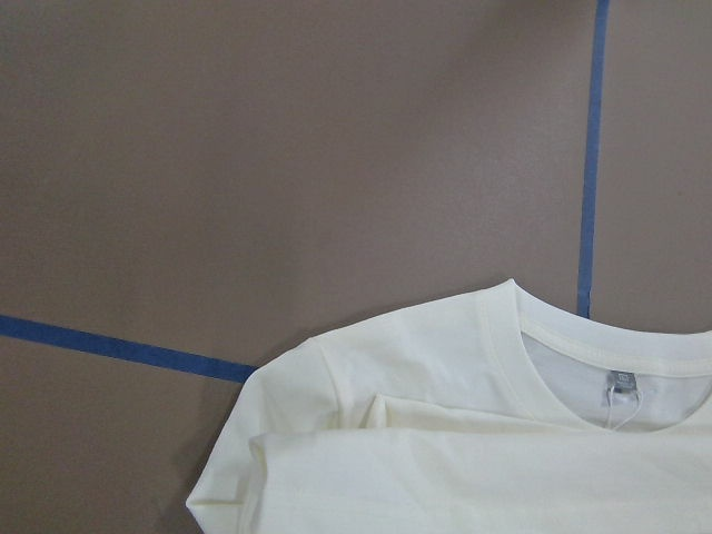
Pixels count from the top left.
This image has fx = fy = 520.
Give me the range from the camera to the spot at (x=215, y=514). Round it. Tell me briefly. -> It's about 10 inches away.
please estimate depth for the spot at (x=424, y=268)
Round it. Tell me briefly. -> 13 inches.
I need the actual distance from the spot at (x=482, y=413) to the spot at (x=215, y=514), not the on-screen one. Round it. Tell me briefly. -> Looks like 6 inches.
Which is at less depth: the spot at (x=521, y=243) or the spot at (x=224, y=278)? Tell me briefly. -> The spot at (x=224, y=278) sits closer.
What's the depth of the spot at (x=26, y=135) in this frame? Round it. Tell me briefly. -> Depth: 11 inches.
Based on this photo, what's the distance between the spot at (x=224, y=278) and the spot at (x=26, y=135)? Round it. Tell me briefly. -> My estimate is 5 inches.
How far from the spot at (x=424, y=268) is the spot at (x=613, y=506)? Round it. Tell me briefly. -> Somewhere around 7 inches.
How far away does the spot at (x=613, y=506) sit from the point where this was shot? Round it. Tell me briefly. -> It's roughly 12 inches from the lens.
